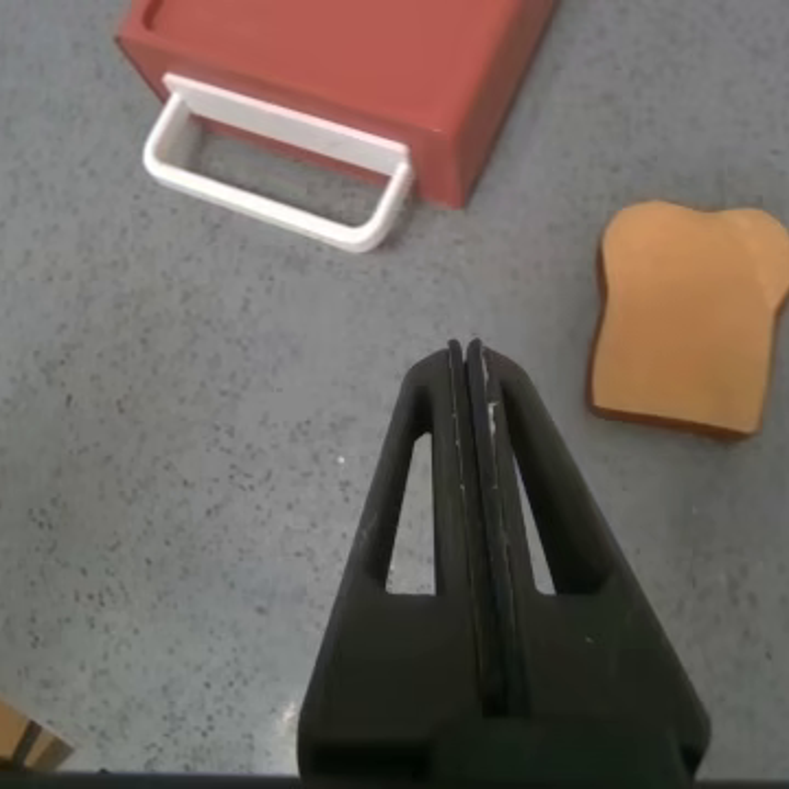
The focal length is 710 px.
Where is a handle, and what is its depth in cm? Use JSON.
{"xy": [200, 99], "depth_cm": 39.2}
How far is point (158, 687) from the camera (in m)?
0.369
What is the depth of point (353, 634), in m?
0.074
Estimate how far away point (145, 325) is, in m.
0.419
